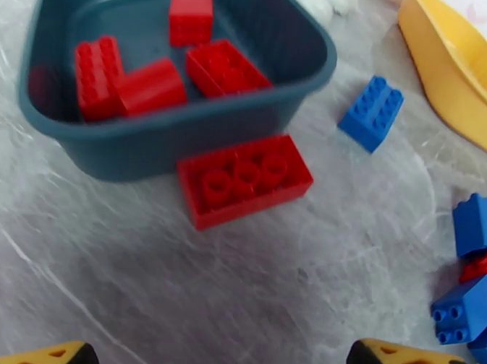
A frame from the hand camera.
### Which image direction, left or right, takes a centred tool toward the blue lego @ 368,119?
right

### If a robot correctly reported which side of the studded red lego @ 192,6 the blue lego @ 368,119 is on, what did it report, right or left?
right

